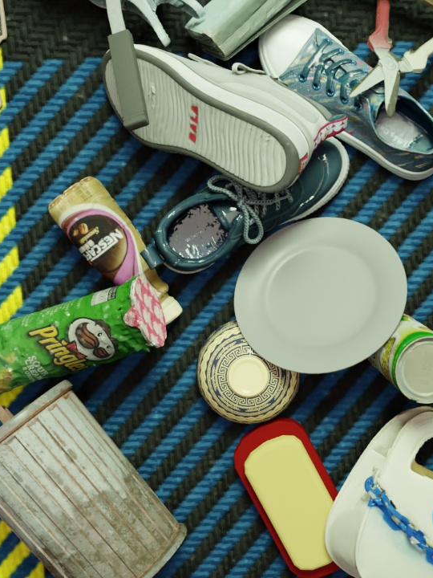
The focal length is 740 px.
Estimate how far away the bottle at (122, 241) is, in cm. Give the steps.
Edge pixels: (67, 188), (171, 322)
Actual span: about 17.3 cm
Apparent span = sqrt((171 - 67)^2 + (322 - 188)^2) = 170 px
Depth = focal length * actual span / apparent span = 740 * 17.3 / 170 = 75.3 cm
